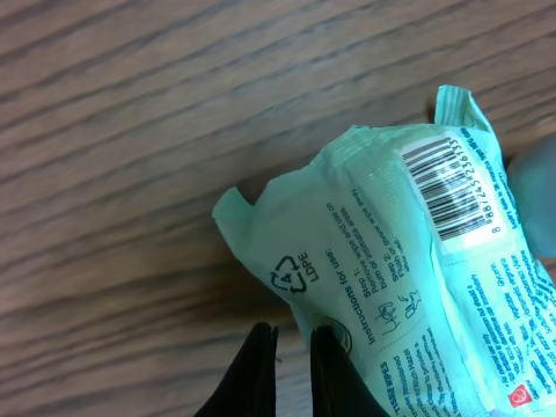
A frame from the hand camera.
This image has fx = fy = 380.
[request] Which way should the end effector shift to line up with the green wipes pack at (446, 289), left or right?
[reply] right
